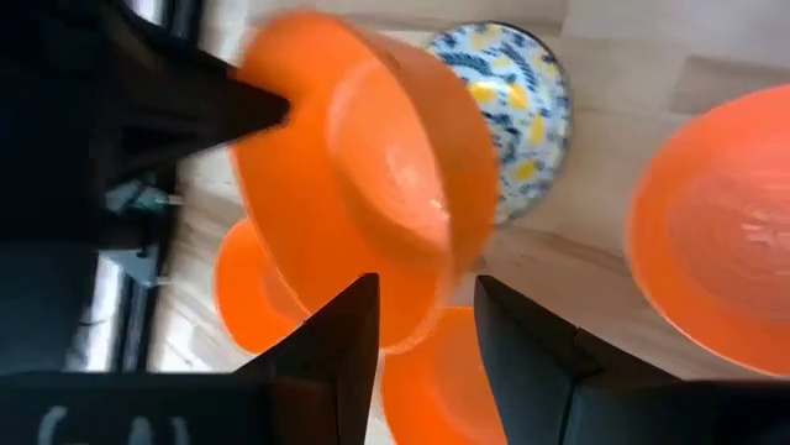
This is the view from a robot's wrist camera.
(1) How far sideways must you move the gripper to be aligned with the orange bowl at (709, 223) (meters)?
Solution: right 0.157
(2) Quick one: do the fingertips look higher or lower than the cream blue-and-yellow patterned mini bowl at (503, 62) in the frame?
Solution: lower
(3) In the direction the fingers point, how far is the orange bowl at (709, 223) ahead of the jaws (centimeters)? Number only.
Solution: 10.5
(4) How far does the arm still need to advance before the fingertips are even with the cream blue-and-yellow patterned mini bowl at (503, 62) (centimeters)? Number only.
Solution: 16.1
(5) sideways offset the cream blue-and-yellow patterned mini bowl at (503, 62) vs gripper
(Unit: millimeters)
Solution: right 52
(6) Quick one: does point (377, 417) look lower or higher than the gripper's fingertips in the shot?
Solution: lower
